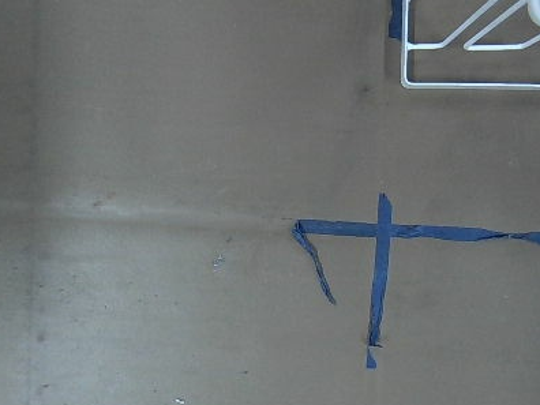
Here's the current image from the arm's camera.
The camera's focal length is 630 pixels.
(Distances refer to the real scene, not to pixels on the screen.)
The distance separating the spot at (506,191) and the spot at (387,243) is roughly 9.3 cm.
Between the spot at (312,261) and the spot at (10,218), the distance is 22.1 cm.
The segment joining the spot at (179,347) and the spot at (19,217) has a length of 14.8 cm.
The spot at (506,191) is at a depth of 45.5 cm.
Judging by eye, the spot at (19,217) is 46.5 cm from the camera.
